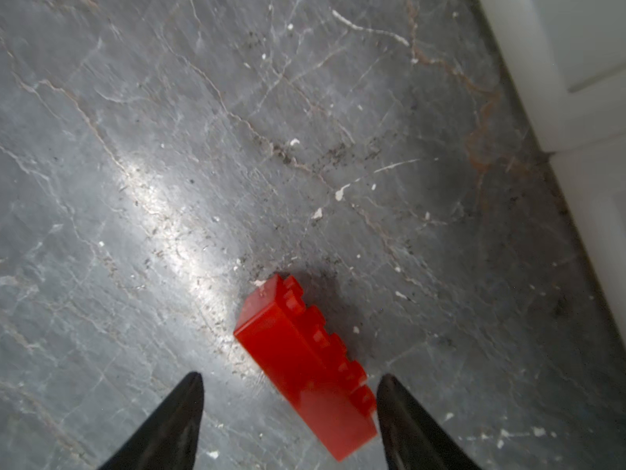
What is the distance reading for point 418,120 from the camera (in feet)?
0.36

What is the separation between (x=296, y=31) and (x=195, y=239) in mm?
89

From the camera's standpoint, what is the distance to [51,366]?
0.12 metres

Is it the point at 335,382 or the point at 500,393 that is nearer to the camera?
the point at 335,382

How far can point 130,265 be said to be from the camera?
0.11 metres

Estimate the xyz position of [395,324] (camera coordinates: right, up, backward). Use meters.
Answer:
(0.038, -0.039, -0.126)

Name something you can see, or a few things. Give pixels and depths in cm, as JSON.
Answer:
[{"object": "single red brick", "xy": [306, 366], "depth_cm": 9.3}]

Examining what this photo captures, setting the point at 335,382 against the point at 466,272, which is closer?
the point at 335,382

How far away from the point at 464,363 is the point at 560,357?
0.05 meters

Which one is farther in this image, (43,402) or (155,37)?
(43,402)

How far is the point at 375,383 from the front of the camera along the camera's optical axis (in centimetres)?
13.1

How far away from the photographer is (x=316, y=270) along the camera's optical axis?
0.12m

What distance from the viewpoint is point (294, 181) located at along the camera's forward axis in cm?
11.2

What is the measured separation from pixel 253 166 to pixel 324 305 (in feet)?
0.22

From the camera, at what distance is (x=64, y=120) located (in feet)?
0.34

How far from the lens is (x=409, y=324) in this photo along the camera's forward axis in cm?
12.6

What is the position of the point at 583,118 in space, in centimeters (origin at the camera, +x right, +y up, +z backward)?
(7.6, 3.1, -7.9)

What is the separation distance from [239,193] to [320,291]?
0.06 meters
